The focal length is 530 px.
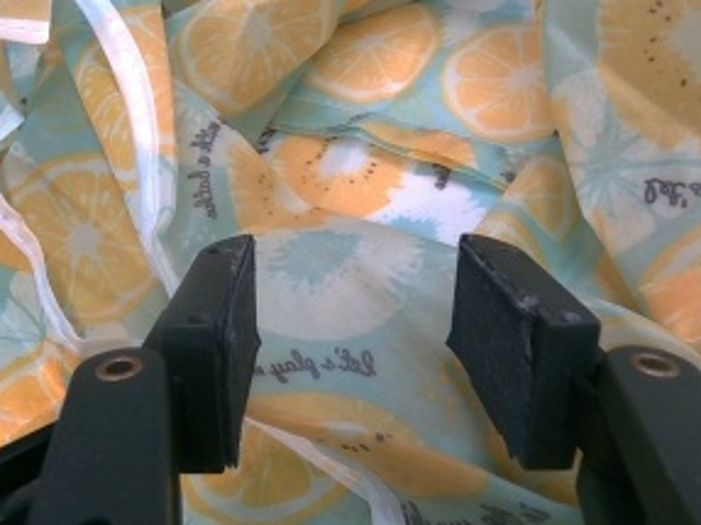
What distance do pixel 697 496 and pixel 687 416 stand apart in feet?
0.040

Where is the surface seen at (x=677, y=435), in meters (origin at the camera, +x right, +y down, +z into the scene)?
(0.033, 0.018, 0.055)

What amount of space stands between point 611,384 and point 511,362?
1.6 cm

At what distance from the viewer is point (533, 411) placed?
0.074 metres

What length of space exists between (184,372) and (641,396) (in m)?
0.057

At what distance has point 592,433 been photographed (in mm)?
70

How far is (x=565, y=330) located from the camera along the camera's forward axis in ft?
0.231

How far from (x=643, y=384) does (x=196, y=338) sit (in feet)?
0.184

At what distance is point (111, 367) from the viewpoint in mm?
68

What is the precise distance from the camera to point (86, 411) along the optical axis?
59 mm

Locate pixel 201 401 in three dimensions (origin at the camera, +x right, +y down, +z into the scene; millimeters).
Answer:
(-21, 20, 74)

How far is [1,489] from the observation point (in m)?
0.062

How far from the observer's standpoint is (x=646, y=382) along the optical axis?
6.4 centimetres

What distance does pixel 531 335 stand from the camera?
7.3 cm

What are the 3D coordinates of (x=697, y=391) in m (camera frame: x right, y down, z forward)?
(0.040, 0.015, 0.063)

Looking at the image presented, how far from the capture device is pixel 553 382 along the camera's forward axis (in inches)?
2.85
